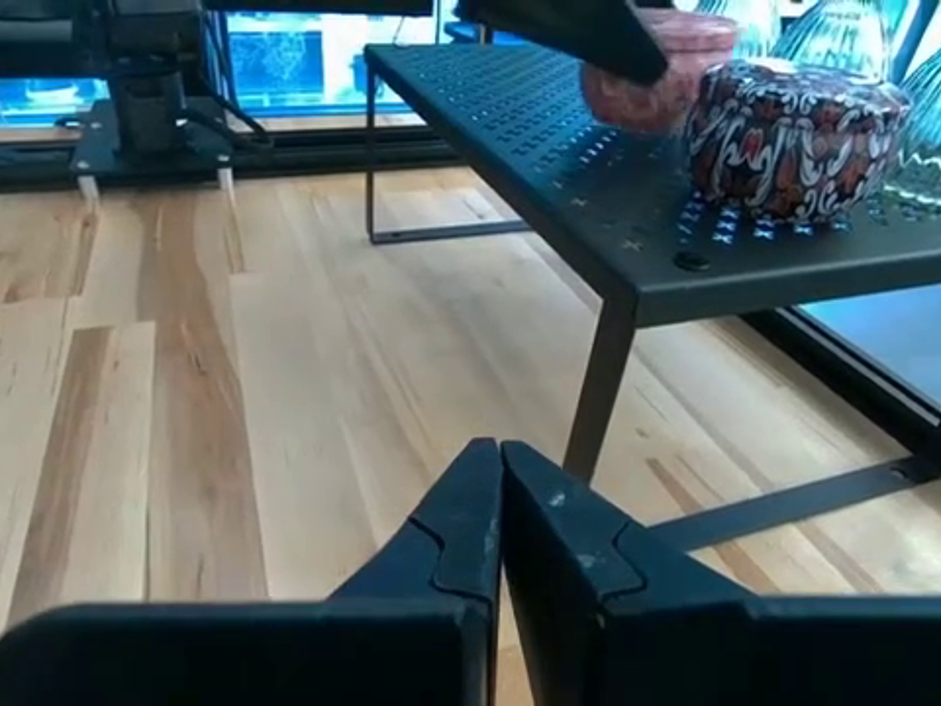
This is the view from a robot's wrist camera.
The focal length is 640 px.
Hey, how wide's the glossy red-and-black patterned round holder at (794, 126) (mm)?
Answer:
I'd estimate 60 mm.
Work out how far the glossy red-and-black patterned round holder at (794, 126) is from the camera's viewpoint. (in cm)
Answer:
About 18.1 cm from the camera.
